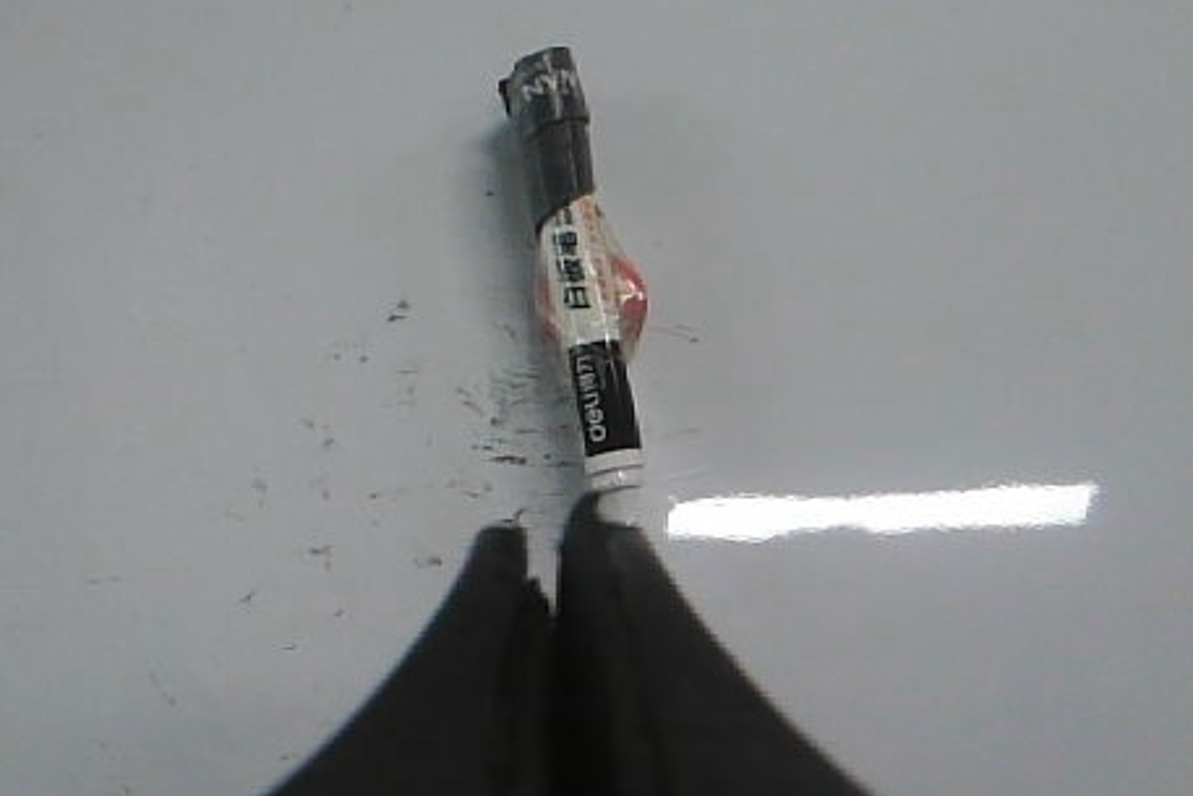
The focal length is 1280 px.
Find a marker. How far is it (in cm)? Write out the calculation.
Pixel: (591, 290)
Edges: (520, 62), (641, 467)
Size in pixels = √((641 - 520)² + (467 - 62)²) = 423 px
Actual size ≈ 10.9 cm
Distance = focal length × actual size / size in pixels = 1280 × 10.9 / 423 = 33.0 cm
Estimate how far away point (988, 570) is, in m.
0.332
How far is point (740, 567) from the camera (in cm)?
33.3
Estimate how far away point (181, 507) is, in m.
0.337
